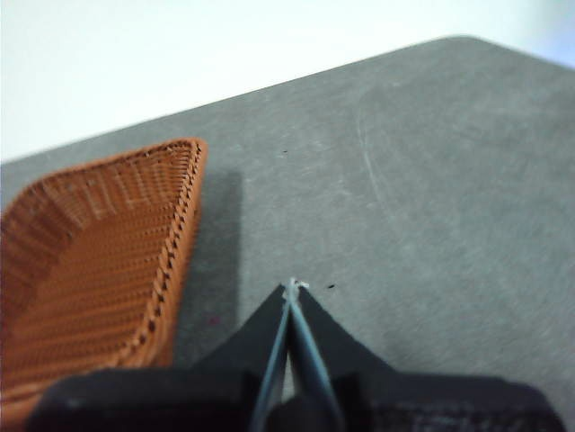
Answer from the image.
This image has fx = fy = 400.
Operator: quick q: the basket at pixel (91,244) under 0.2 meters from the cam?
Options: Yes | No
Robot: No
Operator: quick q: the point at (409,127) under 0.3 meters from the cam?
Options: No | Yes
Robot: No
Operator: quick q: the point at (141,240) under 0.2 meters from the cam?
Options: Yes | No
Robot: No
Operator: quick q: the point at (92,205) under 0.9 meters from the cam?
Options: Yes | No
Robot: Yes
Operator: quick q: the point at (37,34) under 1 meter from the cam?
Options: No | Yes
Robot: Yes
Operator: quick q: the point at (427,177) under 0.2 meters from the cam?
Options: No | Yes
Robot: No
